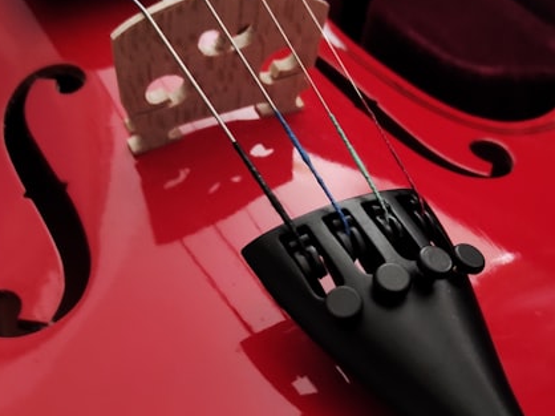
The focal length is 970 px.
Going straight from the black tailpiece @ (454, 394) to the f-hole @ (49, 209) covers 9.9 cm.
